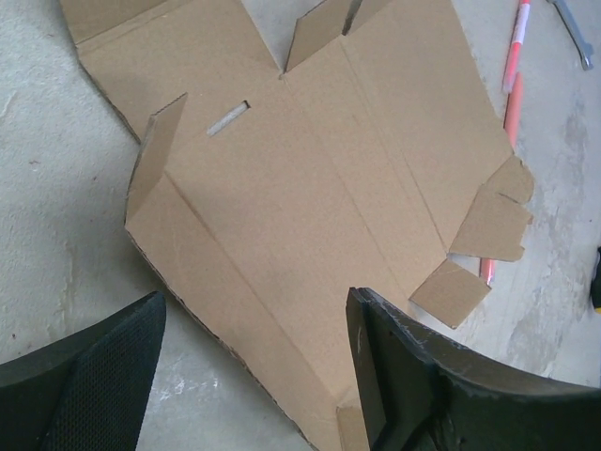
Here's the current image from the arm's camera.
Question: From where this photo was taken, how far away is pixel (72,423)?
[A] 74 mm
[B] 42 mm
Answer: A

Question: Give the depth of pixel (555,156) relative to the camera.
[A] 487 mm
[B] 254 mm
Answer: A

Question: Of pixel (354,407) and pixel (192,303), is the latter farther from the camera?
[A] Yes
[B] No
Answer: B

Question: How far from the camera would you say pixel (307,220) is?
[A] 232 mm
[B] 490 mm
[C] 110 mm
Answer: A

Question: Compute the depth of pixel (286,329) in camera coordinates.
[A] 140 mm
[B] 222 mm
Answer: B

Question: Compute the norm of the vector from pixel (192,303) to pixel (286,329).
[A] 82 mm
[B] 32 mm
[C] 51 mm
[D] 130 mm
Answer: A

Question: How far is pixel (73,132) from me, looking through this camera?
[A] 154 mm
[B] 77 mm
Answer: A

